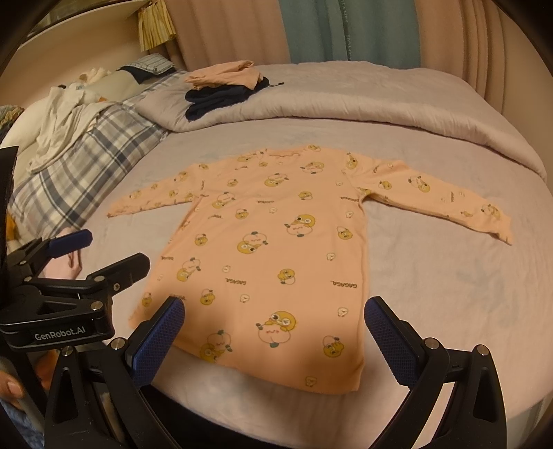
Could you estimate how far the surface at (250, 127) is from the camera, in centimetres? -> 65.3 centimetres
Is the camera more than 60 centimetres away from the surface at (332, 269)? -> No
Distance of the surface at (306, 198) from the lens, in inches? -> 14.7 inches
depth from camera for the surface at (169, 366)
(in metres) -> 0.216 metres
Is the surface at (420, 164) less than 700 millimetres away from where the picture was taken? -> Yes
